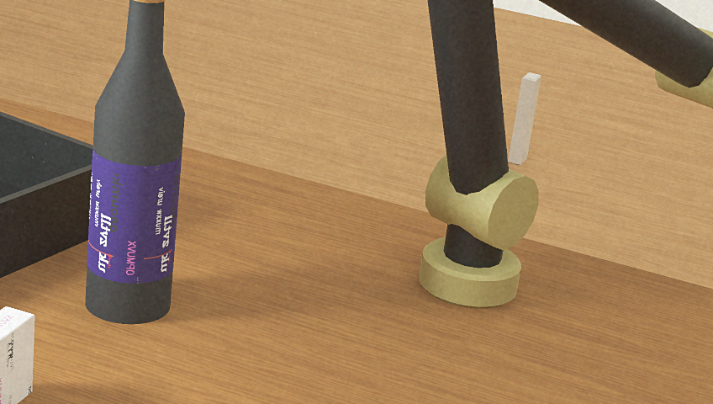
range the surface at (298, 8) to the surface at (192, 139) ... 1.50 m
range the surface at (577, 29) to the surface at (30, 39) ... 2.13 m
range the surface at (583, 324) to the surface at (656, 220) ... 2.58 m
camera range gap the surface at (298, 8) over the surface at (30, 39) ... 0.72 m
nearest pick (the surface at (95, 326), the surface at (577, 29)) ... the surface at (95, 326)
